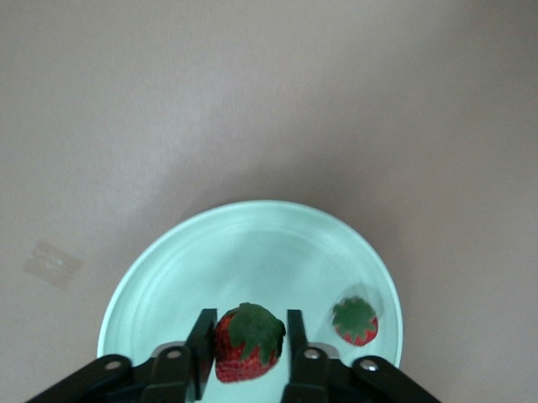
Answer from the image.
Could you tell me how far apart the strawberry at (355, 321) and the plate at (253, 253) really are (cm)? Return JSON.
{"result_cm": 8.3}
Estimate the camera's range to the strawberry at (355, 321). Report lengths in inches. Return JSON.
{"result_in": 8.7}
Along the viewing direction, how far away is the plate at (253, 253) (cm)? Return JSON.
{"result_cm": 22.4}
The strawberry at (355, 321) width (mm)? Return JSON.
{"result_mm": 34}
